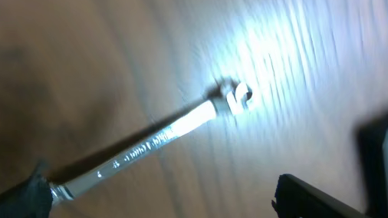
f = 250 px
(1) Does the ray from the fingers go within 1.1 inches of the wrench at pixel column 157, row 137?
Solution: Yes
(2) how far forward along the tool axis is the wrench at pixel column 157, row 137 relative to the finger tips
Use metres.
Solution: Approximately 0.067 metres
